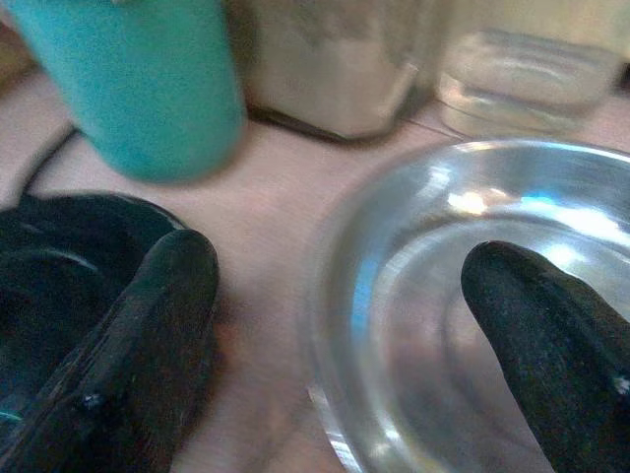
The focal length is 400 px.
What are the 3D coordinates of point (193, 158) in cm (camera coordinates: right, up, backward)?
(-6.0, 3.7, -19.0)

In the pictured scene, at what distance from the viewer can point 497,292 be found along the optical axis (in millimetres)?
88

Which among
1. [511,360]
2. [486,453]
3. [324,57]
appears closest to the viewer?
[511,360]

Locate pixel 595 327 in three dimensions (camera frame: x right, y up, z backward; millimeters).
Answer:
(45, -15, -63)

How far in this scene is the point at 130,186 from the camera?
0.212m

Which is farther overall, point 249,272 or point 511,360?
point 249,272

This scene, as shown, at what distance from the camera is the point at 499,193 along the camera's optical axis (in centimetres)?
17.8

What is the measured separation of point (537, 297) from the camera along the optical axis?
74 millimetres

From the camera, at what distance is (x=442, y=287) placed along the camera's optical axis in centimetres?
15.7

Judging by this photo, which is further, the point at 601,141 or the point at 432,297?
the point at 601,141

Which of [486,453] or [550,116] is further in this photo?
[550,116]

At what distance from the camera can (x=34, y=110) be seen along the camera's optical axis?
27.9 cm

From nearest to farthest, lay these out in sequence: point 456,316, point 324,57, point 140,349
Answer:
point 140,349 < point 456,316 < point 324,57

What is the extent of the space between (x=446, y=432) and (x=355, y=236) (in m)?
0.079

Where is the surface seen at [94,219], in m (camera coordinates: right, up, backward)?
(-0.093, 0.007, -0.165)

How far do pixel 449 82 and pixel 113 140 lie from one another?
0.554 feet

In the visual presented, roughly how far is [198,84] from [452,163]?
115 mm

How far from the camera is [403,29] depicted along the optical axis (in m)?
0.167

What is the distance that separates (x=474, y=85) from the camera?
0.657 ft

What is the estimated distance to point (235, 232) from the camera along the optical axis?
18.5cm

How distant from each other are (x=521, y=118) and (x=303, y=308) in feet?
0.481

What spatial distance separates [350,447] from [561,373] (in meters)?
0.074

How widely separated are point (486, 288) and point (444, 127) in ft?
0.510
